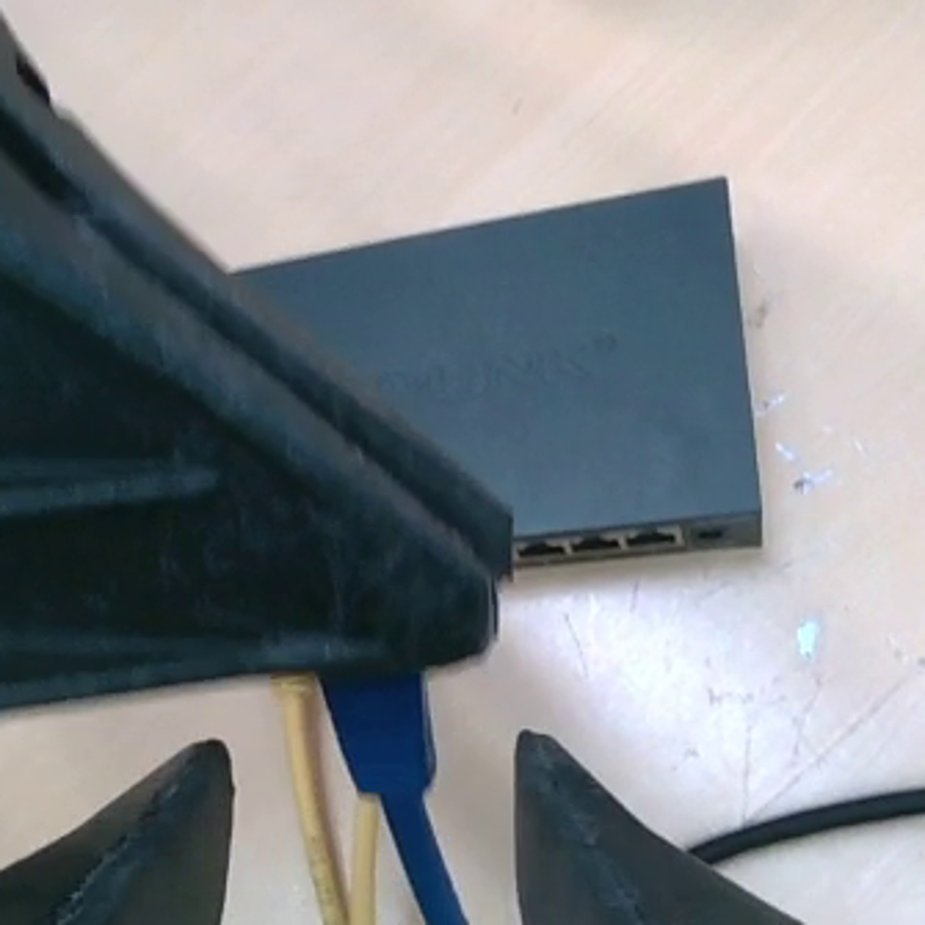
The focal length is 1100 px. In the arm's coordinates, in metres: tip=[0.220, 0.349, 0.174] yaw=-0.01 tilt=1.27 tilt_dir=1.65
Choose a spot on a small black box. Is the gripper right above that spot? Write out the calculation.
Small black box: pixel (559, 346)
Where the gripper would land: (370, 764)
Gap right in the picture ≈ 0.014 m
Gap up in the picture ≈ 0.141 m
Picture right, in the arm's axes = (cos(yaw), sin(yaw)) = (cos(-0.01), sin(-0.01)) = (1.000, -0.010)
Picture up, in the arm's axes = (-sin(yaw), cos(yaw)) = (0.010, 1.000)
Move = gap right × picture right + gap up × picture up = 0.014 × (1.000, -0.010) + 0.141 × (0.010, 1.000) = (0.015, 0.141) m
Target = tip + move = (0.220, 0.349) + (0.015, 0.141) = (0.235, 0.490) m
Distance to move = √(0.015² + 0.141²) = 0.142 m
Lined up (within 0.02 m)? 0.142 ≥ 0.02, so no
